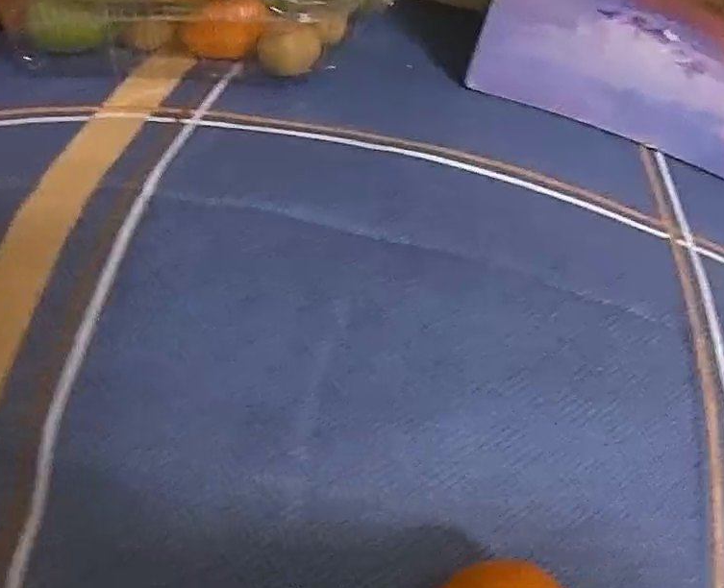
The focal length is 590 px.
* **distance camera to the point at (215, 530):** 127 mm
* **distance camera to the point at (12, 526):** 121 mm
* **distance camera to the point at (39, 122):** 215 mm
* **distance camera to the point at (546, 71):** 249 mm
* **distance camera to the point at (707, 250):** 220 mm
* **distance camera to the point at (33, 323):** 155 mm
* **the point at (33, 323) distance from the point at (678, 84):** 274 mm
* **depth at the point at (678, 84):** 239 mm
